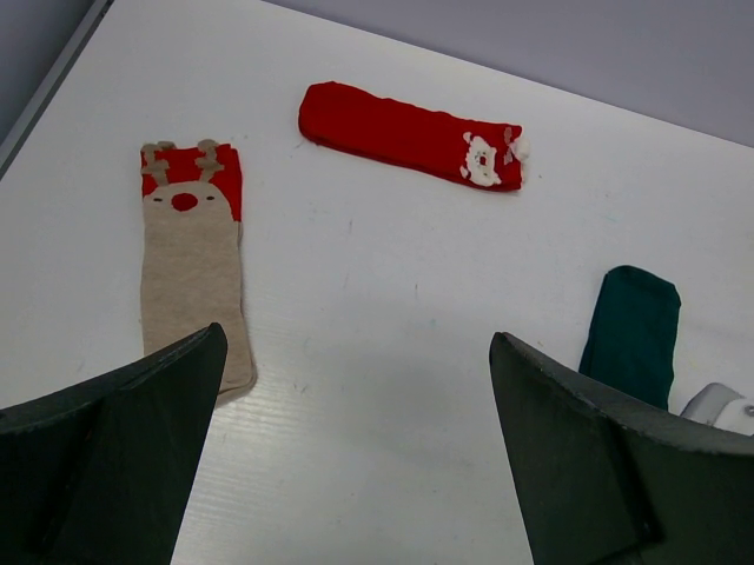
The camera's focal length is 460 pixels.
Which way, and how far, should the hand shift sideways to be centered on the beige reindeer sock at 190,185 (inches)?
6.3 in to the left.
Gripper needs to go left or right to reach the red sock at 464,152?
Right.
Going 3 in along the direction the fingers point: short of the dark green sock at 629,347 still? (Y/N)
Y.
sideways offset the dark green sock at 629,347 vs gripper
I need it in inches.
9.8 in to the right.
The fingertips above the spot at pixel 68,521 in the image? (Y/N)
Y.
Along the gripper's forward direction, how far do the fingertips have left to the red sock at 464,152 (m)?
~0.336 m.
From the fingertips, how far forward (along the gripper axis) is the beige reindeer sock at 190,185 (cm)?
~24.2 cm.
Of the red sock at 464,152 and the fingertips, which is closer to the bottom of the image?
The fingertips.
